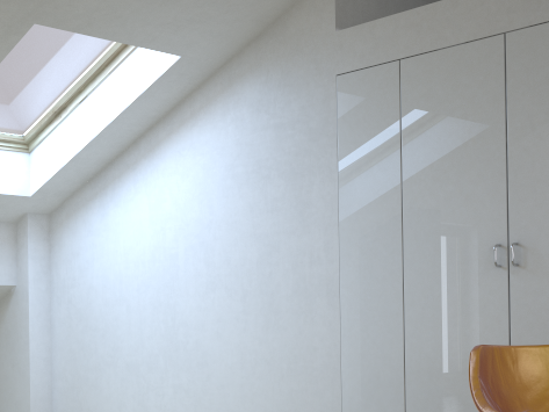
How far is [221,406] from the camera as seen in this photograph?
6.48 metres

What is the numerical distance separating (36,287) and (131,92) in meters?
1.89

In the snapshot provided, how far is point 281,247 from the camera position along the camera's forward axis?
6229 mm

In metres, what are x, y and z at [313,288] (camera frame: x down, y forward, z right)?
(0.48, 6.03, 0.23)

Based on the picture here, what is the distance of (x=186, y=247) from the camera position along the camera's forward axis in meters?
6.82

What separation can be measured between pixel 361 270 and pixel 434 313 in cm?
55

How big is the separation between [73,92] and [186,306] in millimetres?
1686

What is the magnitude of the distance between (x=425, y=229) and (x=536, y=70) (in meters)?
0.97

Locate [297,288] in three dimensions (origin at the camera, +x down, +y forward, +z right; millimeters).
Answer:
(491, 6116, 137)

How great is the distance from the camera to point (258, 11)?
6.25 metres

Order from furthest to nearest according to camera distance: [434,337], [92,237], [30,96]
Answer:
[92,237] → [30,96] → [434,337]

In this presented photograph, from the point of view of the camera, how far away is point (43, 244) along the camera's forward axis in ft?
25.8

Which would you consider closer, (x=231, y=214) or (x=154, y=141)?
(x=231, y=214)

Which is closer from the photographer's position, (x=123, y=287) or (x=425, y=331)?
(x=425, y=331)

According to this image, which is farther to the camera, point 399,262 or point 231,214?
point 231,214

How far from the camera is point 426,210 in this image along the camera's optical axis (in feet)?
18.1

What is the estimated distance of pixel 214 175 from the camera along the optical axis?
21.9 feet

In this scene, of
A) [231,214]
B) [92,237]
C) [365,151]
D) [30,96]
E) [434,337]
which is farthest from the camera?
[92,237]

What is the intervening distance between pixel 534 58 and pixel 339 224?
4.67 ft

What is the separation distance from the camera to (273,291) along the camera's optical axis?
625 cm

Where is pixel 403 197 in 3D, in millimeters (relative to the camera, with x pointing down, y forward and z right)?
(-37, 5634, 690)

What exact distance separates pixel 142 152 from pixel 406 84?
7.36 feet

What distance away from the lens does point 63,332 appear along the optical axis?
7.71 meters
